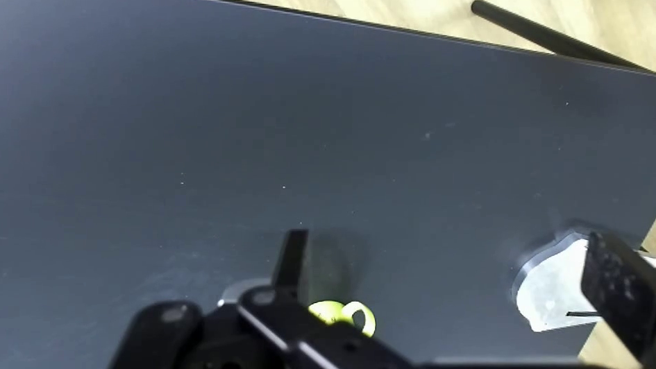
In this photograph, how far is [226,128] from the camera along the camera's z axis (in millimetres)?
593

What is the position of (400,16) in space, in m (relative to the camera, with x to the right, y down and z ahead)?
(0.195, -0.451, 1.367)

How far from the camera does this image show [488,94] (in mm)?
630

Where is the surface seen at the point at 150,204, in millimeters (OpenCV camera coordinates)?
(-212, 24, 622)

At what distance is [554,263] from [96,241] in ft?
2.13

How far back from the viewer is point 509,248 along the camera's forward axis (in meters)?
0.77

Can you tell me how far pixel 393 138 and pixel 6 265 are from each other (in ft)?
1.61

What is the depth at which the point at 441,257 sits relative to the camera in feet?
2.46

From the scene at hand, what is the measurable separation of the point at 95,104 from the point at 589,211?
68.7 centimetres

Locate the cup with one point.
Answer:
(325,311)

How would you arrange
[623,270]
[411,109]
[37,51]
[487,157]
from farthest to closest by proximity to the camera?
[487,157]
[411,109]
[37,51]
[623,270]

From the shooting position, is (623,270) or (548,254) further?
(548,254)

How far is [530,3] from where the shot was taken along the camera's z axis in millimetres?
1409

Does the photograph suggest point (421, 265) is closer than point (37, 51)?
No

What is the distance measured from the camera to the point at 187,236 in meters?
0.65

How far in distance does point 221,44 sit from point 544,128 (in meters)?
0.43

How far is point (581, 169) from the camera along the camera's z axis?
2.346ft

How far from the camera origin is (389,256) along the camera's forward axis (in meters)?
0.73
